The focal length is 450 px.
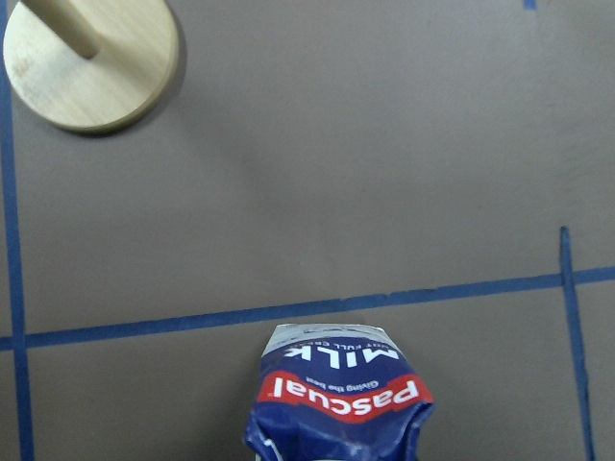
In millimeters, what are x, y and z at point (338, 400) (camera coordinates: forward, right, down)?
(199, 14, 75)

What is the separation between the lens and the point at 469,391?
1.061 ft

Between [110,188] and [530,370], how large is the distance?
335 millimetres

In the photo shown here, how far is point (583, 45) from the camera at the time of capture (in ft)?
1.12

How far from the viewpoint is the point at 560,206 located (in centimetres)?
33.4

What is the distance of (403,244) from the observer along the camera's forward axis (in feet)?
1.08

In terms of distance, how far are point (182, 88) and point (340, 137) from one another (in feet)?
0.41

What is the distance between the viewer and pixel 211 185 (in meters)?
0.33

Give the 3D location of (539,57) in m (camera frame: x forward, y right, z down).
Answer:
(0.341, 0.177, -0.135)

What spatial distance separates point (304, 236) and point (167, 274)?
10.3 cm

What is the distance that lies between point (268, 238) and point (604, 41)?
300 mm

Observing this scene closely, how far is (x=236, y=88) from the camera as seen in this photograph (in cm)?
33.6

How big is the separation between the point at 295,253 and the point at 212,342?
0.289ft

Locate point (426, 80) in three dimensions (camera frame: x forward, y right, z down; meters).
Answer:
(0.339, 0.090, -0.116)

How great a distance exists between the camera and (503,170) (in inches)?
13.18

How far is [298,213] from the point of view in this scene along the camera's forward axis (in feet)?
1.08

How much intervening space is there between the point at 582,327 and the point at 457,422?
4.54 inches

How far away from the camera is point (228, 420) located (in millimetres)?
320
